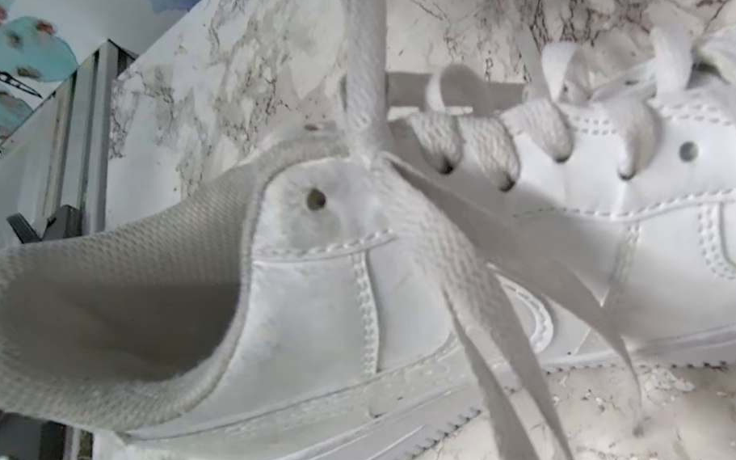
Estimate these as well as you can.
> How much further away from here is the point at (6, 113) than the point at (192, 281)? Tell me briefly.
by 45.5 cm
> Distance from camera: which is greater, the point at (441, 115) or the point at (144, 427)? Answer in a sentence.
It would be the point at (144, 427).
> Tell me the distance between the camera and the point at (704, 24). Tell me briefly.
Depth: 19.9 cm.
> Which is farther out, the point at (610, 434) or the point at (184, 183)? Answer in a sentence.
The point at (184, 183) is more distant.
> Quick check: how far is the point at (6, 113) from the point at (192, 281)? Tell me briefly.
Best guess: 53.9 cm.
